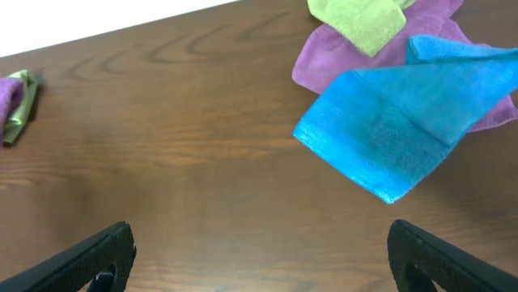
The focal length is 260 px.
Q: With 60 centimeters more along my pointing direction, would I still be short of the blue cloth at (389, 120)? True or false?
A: False
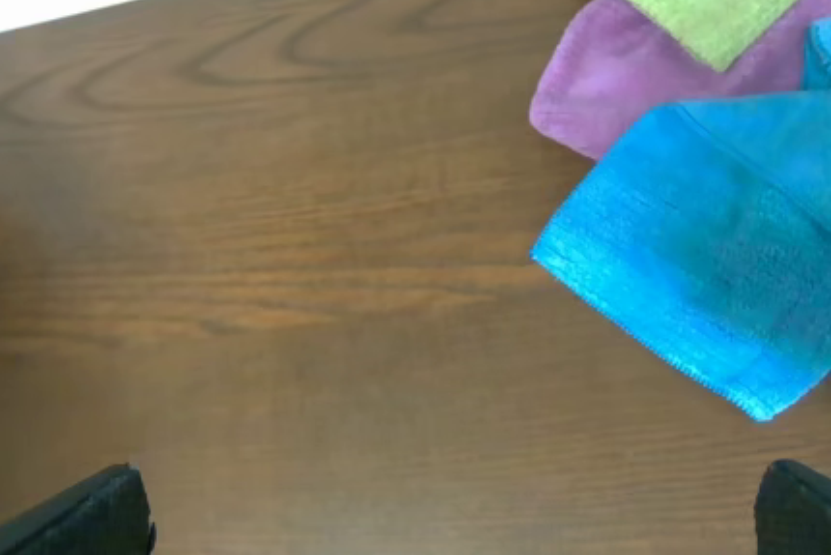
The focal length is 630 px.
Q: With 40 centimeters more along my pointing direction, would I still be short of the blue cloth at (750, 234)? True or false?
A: False
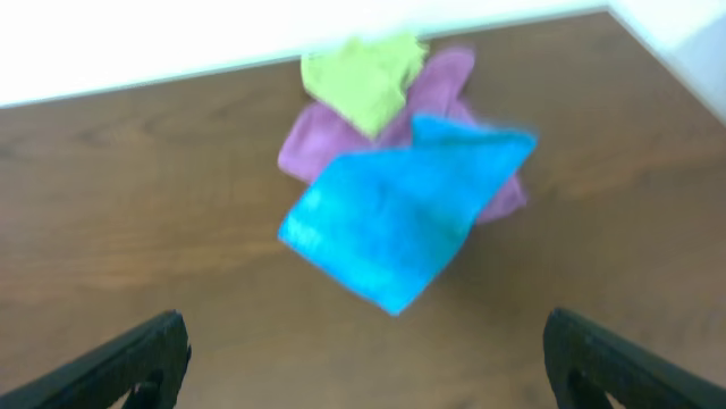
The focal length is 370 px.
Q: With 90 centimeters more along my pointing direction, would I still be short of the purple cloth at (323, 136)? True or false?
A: False
